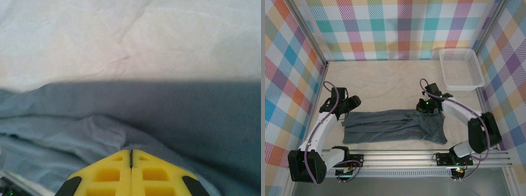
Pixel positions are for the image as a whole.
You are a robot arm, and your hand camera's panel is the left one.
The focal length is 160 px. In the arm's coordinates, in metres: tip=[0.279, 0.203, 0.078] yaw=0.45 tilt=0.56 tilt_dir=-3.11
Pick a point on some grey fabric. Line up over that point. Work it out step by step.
Grey fabric: at (184, 111)
Where the gripper would land: (168, 119)
Error right in the picture ≈ 0.014 m
Error up in the picture ≈ 0.011 m
Picture right, in the arm's axes = (cos(yaw), sin(yaw)) = (cos(0.45), sin(0.45)) = (0.900, 0.435)
Picture up, in the arm's axes = (-sin(yaw), cos(yaw)) = (-0.435, 0.900)
Move = error right · picture right + error up · picture up = 0.014 · (0.900, 0.435) + 0.011 · (-0.435, 0.900) = (0.008, 0.016) m
Target = tip + move = (0.279, 0.203) + (0.008, 0.016) = (0.287, 0.219) m
Length of the move = √(0.008² + 0.016²) = 0.018 m
Lined up to begin with (within 0.02 m)? 0.018 < 0.02, so yes
